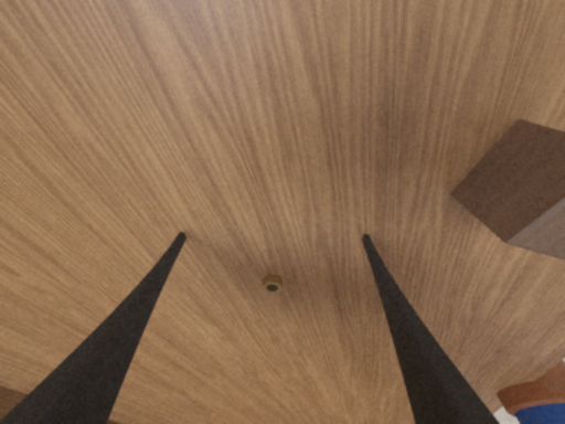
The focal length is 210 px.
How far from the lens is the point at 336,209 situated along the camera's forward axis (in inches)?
4.56

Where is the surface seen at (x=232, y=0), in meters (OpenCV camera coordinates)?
(-0.016, -0.068, 0.068)

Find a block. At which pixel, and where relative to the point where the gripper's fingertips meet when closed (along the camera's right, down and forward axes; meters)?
(521,189), offset (0.093, -0.022, -0.047)

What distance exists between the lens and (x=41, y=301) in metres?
0.184

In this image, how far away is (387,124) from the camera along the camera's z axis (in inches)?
3.51

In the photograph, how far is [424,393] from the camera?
6.6cm

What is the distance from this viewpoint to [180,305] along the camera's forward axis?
0.591 feet

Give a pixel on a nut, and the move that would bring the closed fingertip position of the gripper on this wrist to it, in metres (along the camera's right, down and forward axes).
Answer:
(273, 279), offset (-0.001, 0.033, 0.021)

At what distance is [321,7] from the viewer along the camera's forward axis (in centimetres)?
6.9

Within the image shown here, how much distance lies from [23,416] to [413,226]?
0.524ft

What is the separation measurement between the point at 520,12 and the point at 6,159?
0.217 m

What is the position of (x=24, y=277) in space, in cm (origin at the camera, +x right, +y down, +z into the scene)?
(-19.7, 5.0, 16.3)

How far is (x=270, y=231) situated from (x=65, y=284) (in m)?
0.173

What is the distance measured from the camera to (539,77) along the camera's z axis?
0.078 metres

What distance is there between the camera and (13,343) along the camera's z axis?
0.791 ft
